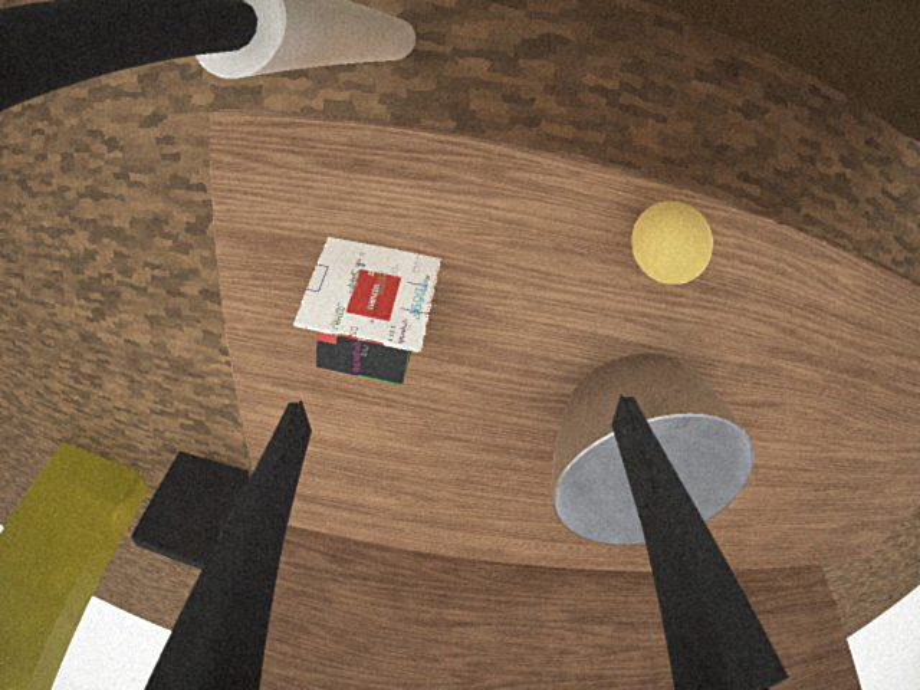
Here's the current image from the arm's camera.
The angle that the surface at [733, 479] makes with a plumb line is 3 deg.
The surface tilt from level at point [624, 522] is 84 deg.
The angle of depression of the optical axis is 55 deg.
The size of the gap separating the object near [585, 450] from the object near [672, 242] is 87 millimetres.
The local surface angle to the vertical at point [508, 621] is 0 deg.
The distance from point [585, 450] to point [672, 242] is 181 millimetres.
